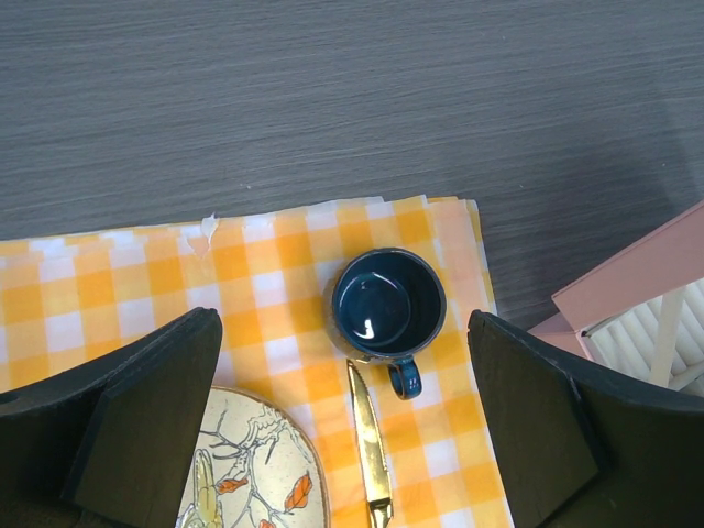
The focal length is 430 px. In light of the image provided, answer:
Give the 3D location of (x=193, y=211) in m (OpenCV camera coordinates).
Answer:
(-0.127, -0.043, 0.343)

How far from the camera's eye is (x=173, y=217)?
0.339m

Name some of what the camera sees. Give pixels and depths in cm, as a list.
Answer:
- checked cloth (111, 286): 32.0 cm
- blue cup (387, 305): 34.2 cm

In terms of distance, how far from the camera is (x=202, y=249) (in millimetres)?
334

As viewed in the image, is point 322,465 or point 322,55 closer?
point 322,465

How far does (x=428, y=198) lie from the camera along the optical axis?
14.66 inches

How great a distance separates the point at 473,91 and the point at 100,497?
414 millimetres

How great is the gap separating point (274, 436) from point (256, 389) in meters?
0.036

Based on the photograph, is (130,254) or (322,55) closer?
(130,254)

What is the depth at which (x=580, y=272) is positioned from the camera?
37.9 centimetres

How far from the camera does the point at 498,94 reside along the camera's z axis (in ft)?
1.327

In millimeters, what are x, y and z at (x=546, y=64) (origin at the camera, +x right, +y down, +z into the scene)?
(189, -198, 419)

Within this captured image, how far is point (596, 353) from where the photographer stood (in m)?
0.281

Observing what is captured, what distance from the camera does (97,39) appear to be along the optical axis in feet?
1.181

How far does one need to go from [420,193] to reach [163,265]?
0.217m

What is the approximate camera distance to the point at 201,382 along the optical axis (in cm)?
13.0

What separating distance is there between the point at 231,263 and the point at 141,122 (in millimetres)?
141
